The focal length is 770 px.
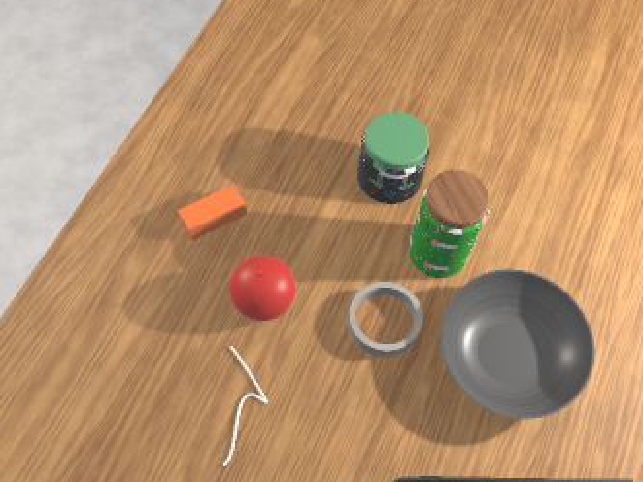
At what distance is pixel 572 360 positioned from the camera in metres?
0.927

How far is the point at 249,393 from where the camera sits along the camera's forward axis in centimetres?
91.9

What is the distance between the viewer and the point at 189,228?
0.986m

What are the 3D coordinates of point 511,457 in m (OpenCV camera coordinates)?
(0.227, 0.259, 0.893)

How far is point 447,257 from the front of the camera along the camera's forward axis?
36.92 inches

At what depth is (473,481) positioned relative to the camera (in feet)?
2.869

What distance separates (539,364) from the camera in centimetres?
94.3

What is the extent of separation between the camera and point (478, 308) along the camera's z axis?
37.96 inches

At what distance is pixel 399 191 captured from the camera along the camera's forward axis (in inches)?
39.82

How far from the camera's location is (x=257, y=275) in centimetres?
91.3
